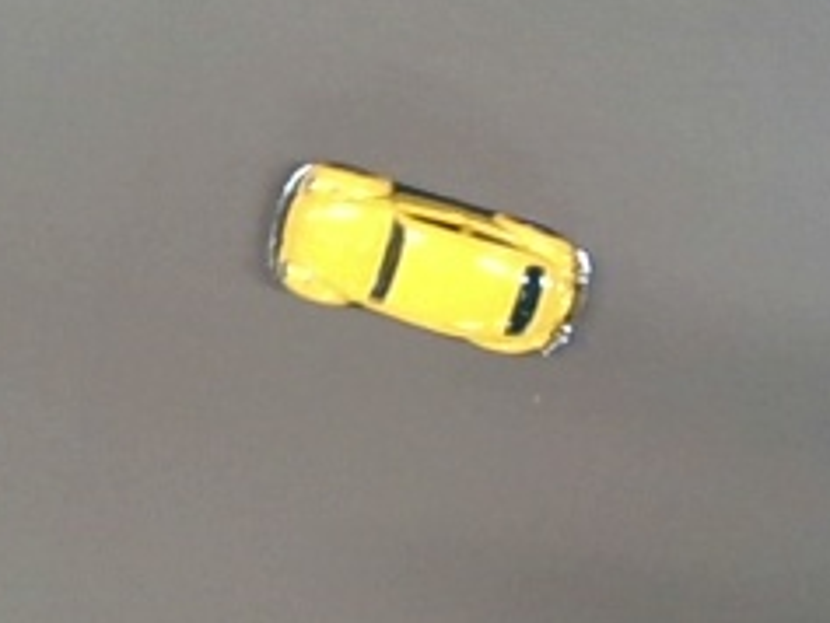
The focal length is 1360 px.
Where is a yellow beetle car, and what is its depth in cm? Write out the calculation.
Position in the image: (362, 239)
Opposite edges: (274, 218), (581, 303)
Span in pixels = sqrt((581 - 274)^2 + (303 - 218)^2) = 319 px
True span: about 11.3 cm
Distance from the camera = focal length * true span / span in pixels = 1360 * 11.3 / 319 = 48.2 cm
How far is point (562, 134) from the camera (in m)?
0.48
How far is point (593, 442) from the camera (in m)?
0.52
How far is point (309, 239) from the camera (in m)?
0.47
